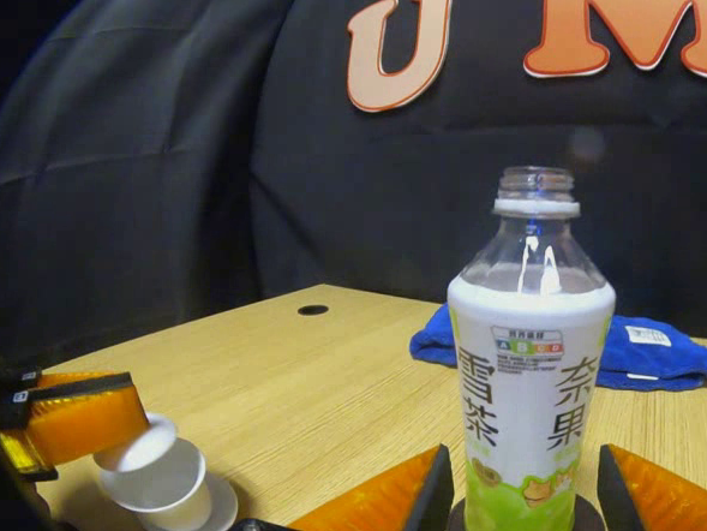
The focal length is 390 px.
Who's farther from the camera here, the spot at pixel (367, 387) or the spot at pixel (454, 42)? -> spot at pixel (454, 42)
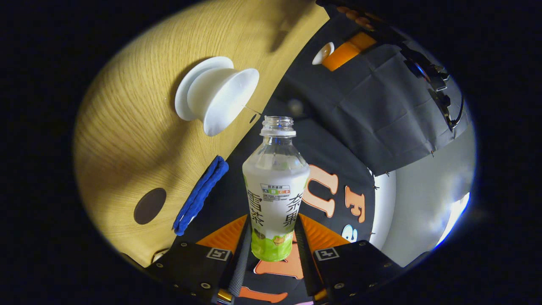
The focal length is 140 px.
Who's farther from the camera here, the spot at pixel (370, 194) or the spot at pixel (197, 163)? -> spot at pixel (370, 194)
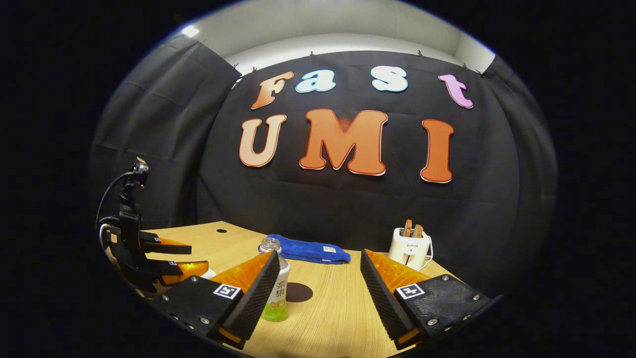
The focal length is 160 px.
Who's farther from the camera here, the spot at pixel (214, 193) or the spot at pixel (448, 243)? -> spot at pixel (214, 193)
